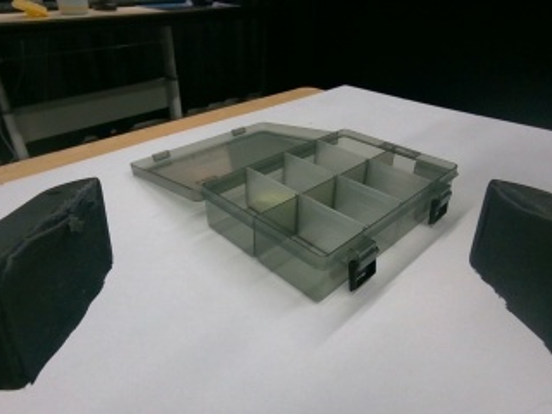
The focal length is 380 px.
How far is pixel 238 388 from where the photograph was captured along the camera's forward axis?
0.200 metres

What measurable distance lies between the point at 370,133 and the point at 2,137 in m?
1.793

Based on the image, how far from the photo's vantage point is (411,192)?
33.4cm

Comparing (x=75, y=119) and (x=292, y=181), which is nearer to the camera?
(x=292, y=181)

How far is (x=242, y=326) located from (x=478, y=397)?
0.135 metres

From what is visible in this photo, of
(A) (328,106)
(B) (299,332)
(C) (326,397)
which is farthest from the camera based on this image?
(A) (328,106)

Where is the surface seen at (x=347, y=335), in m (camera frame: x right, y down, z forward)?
(0.044, 0.079, 0.231)

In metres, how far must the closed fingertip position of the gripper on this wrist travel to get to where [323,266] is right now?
0.132

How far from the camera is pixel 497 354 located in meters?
0.221

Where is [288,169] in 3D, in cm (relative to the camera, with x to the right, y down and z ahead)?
(1.2, -3.6, 36.2)

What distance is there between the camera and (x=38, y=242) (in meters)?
0.064

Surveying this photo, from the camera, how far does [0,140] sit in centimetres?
169.3

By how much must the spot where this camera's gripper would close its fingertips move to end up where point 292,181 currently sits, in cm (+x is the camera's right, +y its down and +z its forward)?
(1.4, -2.0, 25.5)

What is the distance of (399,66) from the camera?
3.448 ft

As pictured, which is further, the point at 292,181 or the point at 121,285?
the point at 292,181

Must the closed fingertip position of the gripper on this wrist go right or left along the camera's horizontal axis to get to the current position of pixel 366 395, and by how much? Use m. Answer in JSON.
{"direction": "right", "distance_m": 0.046}

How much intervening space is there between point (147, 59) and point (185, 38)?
28.3 cm

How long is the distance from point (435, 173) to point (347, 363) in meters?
0.214

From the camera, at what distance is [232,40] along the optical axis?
201.3cm

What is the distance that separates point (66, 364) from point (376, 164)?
0.286m

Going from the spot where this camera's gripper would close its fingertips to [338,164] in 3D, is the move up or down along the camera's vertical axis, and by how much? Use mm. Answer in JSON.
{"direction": "up", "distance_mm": 38}

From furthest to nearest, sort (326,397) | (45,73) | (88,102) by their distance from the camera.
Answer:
(45,73), (88,102), (326,397)

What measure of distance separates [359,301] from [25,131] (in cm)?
169.4

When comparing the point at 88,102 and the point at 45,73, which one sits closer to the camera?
the point at 88,102

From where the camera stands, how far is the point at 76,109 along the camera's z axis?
1.562m

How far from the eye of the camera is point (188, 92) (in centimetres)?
201.6

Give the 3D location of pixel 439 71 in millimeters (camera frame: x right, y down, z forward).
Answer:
(411, -343, 956)
